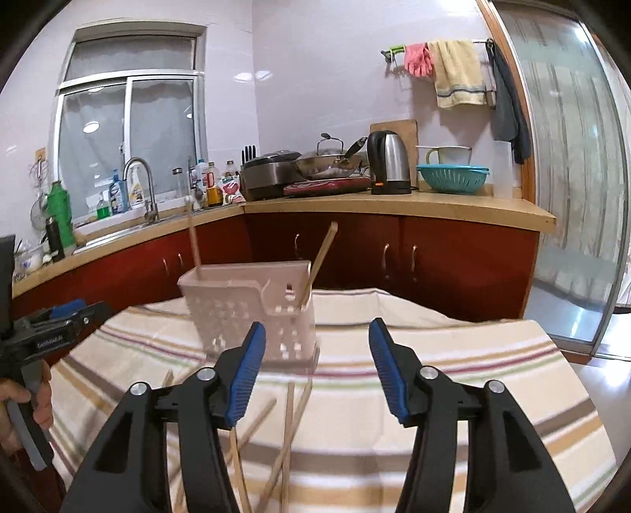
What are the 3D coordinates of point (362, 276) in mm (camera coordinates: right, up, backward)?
(144, -30, -748)

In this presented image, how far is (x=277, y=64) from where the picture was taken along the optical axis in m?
1.305

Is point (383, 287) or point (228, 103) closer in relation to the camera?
point (383, 287)

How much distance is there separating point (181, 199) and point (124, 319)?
1.032m

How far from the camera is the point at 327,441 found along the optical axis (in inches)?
8.41

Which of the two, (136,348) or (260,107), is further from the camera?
(260,107)

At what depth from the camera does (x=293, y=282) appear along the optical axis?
13.17 inches

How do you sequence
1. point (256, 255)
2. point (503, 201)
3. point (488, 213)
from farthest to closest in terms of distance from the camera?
point (256, 255), point (503, 201), point (488, 213)

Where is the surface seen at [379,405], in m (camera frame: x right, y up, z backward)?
(0.076, -0.168, -0.252)

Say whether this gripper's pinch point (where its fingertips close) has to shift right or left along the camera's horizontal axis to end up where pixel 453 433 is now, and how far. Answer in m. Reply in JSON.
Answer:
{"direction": "right", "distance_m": 0.037}

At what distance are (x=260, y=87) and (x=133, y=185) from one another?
1.198 m

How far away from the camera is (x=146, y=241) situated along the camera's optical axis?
2.384ft

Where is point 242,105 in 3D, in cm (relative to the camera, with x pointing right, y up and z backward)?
(-56.2, 122.2, -148.9)

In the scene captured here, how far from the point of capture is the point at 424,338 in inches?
14.14

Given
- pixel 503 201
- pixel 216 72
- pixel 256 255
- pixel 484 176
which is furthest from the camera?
pixel 216 72

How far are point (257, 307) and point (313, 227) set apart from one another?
564 millimetres

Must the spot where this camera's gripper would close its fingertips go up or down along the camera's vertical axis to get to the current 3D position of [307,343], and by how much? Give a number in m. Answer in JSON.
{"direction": "down", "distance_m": 0.067}

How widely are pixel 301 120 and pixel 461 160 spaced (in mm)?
1048

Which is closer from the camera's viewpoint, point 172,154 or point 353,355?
point 353,355

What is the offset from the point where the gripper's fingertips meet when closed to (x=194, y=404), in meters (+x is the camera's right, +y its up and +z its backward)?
(-0.039, -0.007, 0.069)

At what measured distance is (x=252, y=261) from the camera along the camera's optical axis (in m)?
1.134

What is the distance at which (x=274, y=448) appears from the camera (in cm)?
20.8

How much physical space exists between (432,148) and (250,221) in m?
0.834

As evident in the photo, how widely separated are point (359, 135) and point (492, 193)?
75.6 centimetres

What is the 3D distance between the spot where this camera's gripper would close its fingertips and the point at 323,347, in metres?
0.263

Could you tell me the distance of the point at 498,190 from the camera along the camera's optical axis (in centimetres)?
66.7

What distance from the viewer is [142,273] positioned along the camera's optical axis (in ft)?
2.381
